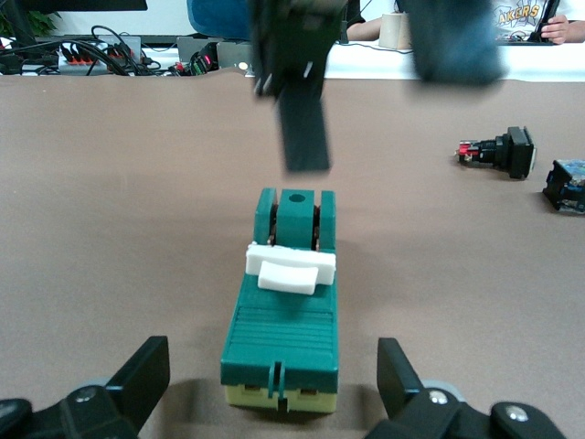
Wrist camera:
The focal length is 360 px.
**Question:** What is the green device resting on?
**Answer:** A brown tabletop

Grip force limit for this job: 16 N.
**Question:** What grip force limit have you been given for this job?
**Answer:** 16 N

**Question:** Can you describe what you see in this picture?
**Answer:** A green device with a white lever and a pale yellow base sits on a brown surface between black gripper parts, with two small black components to the right and cables and other clutter in the background.

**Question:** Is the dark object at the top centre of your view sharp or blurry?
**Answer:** Blurry

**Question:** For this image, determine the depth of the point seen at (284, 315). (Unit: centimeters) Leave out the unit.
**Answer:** 14.4

